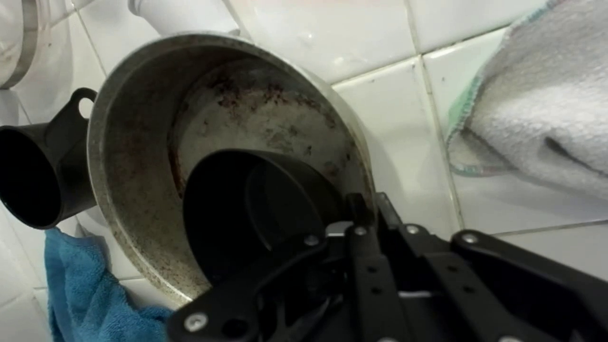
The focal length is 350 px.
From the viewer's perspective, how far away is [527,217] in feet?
0.632

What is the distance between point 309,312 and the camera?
0.120 m

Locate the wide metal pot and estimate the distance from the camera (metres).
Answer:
(126, 166), 0.217 metres

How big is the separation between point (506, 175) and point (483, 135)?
0.039 metres

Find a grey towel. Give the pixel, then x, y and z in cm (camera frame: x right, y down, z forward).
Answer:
(546, 109), at (10.3, -2.8, 15.0)

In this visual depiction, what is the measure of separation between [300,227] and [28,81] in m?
0.272

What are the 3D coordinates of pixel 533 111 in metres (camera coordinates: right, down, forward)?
(0.099, -0.027, 0.152)

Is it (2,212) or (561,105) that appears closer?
(561,105)

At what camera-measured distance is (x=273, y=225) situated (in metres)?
0.236

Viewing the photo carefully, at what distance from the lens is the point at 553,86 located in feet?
0.522

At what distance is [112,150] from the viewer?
206 mm

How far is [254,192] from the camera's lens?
0.764 ft

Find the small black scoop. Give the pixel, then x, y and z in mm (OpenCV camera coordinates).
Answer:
(71, 166), at (-159, -5, 236)

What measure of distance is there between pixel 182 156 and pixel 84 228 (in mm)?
177

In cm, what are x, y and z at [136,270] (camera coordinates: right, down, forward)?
(-16.1, 9.2, 32.9)

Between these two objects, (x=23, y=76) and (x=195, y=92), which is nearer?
(x=195, y=92)

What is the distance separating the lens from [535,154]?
15.6 centimetres

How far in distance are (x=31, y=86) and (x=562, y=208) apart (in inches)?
15.85

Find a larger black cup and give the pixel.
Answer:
(304, 176)

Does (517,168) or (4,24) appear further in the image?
(4,24)

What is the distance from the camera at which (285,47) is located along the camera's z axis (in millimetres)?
215
